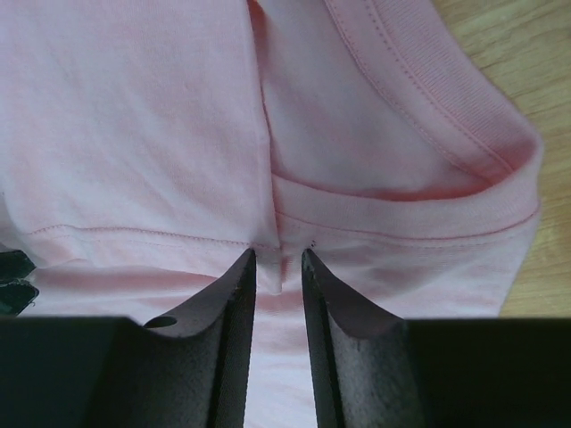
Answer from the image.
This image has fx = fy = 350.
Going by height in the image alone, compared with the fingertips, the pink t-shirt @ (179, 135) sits higher.
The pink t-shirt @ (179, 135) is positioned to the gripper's left.
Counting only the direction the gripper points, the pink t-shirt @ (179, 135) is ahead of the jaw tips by 0.8 inches.
